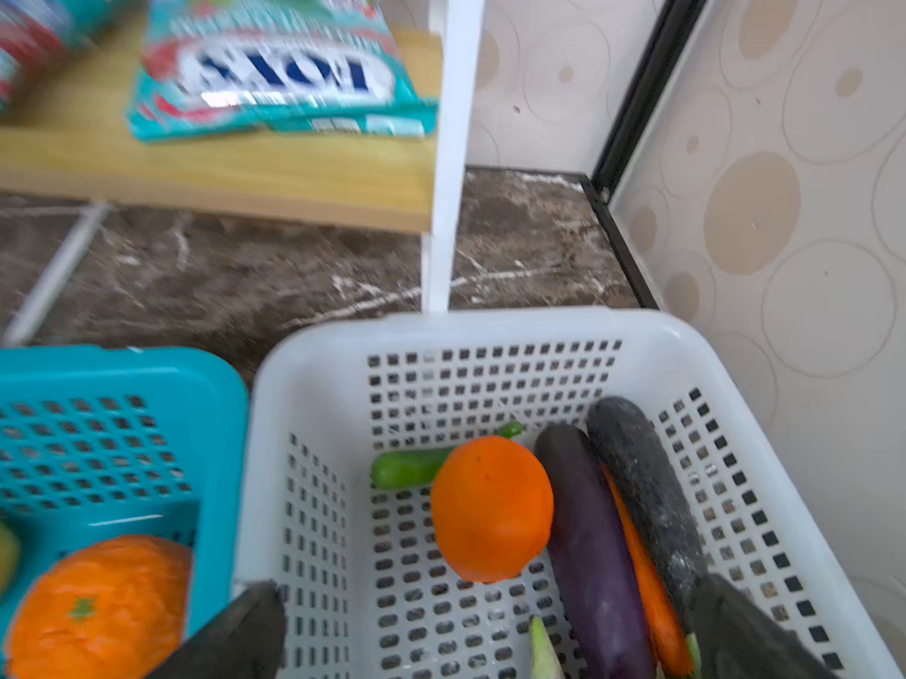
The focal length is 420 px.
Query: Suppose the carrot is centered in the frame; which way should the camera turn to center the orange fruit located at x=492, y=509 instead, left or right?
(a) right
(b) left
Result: b
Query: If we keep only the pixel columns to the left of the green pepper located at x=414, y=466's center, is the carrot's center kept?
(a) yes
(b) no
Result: b
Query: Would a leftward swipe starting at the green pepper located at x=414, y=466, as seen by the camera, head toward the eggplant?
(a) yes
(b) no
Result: b
